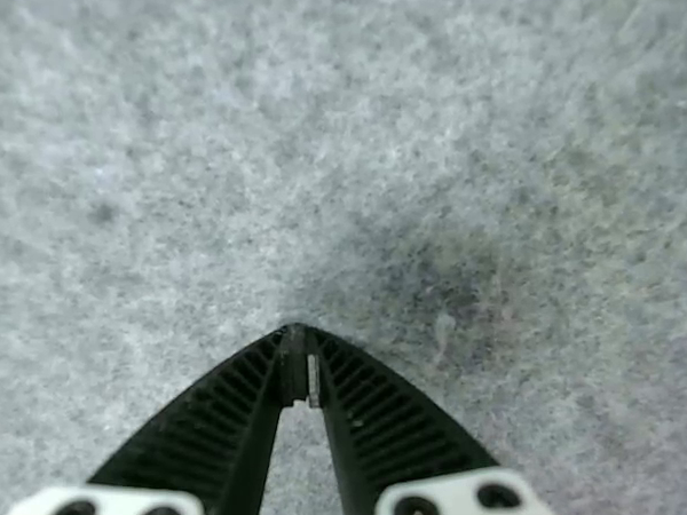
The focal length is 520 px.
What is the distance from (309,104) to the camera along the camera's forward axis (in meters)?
0.100

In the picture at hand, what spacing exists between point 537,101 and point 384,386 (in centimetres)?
6.2

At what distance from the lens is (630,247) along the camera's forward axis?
4.48 inches

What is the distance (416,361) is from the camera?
0.126 m

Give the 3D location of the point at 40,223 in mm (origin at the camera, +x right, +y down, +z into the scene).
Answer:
(-64, -7, 108)

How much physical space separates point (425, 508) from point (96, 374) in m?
0.088

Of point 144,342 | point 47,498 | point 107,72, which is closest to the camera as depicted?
point 47,498

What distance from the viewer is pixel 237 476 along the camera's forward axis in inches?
3.31

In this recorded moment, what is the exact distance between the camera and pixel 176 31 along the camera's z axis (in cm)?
9.4

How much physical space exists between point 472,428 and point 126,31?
0.391 feet

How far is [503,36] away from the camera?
0.313 ft

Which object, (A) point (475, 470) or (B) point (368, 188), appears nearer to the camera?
(A) point (475, 470)

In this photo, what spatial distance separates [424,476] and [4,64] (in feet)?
0.344

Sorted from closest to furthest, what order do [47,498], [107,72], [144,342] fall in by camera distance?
[47,498], [107,72], [144,342]

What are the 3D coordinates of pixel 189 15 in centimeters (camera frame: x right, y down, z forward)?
(-2.8, -4.4, 9.3)

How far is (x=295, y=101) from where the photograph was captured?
0.327 ft

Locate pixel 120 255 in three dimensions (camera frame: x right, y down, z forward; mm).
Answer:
(-48, 0, 112)

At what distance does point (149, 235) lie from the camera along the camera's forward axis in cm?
11.0

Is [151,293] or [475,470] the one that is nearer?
[475,470]

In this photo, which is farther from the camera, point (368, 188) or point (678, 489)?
point (678, 489)

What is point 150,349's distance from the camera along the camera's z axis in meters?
0.123

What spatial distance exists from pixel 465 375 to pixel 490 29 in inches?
3.05
